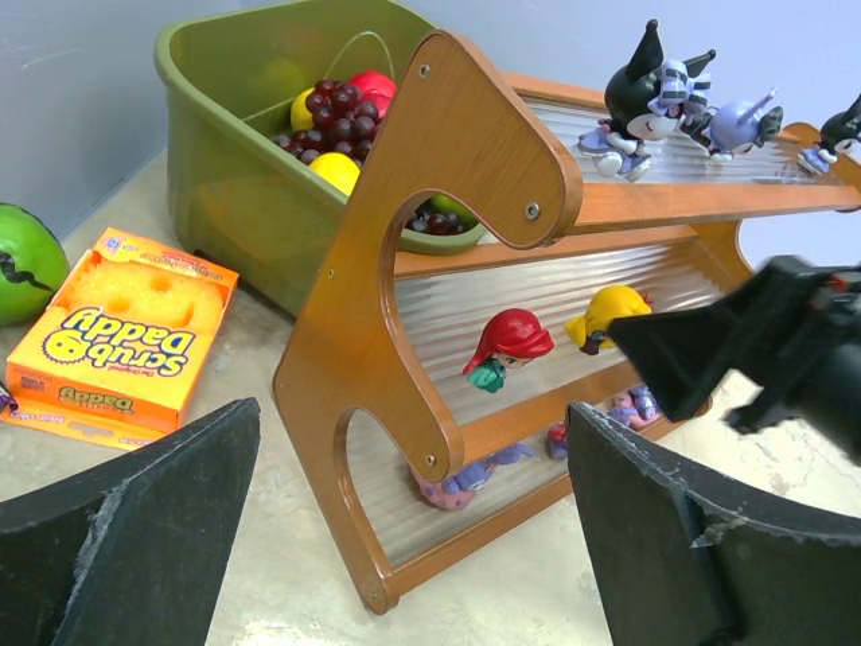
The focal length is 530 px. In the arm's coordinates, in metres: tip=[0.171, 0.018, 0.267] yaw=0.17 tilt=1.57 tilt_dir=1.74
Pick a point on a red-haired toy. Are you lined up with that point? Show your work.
Red-haired toy: pixel (505, 347)
Where the gripper would land if lowered vertically: (246, 618)
Error right in the image ≈ 0.081 m
Error up in the image ≈ 0.101 m
Image right, in the arm's axes = (cos(yaw), sin(yaw)) = (cos(0.17), sin(0.17)) = (0.986, 0.169)
Image up, in the arm's axes = (-sin(yaw), cos(yaw)) = (-0.169, 0.986)
Move = error right × image right + error up × image up = 0.081 × (0.986, 0.169) + 0.101 × (-0.169, 0.986) = (0.063, 0.113) m
Target = tip + move = (0.171, 0.018) + (0.063, 0.113) = (0.234, 0.131) m
Length of the move = √(0.063² + 0.113²) = 0.129 m
Lined up (within 0.02 m)? 0.129 ≥ 0.02, so no
